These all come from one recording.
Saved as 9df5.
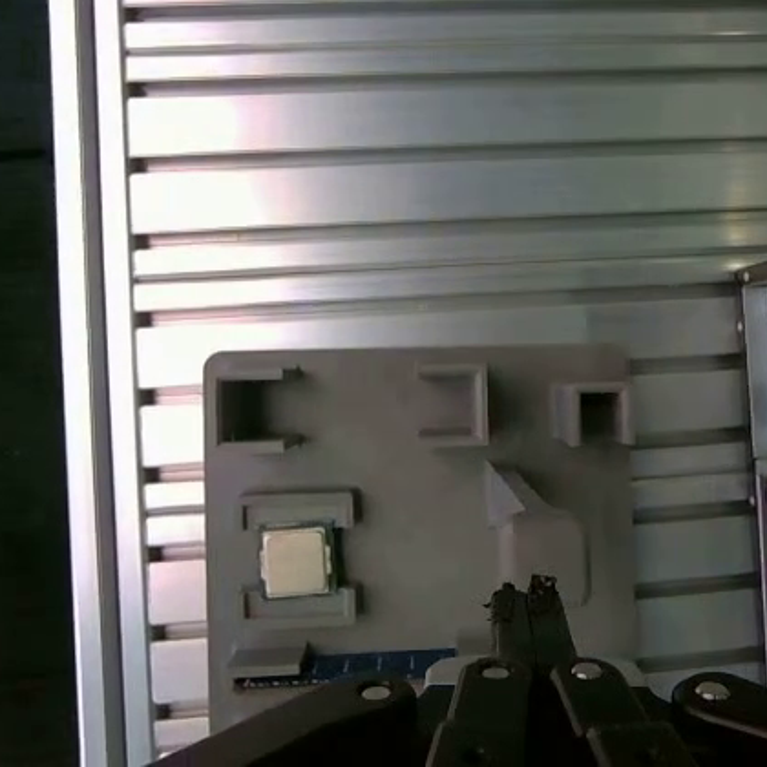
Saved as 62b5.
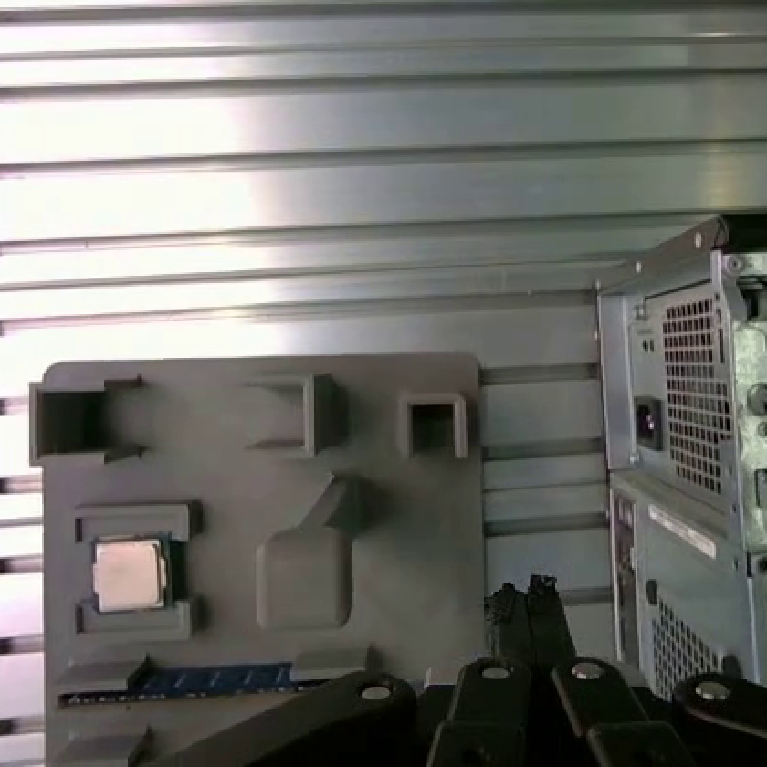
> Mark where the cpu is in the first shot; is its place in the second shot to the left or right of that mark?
left
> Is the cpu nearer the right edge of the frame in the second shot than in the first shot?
no
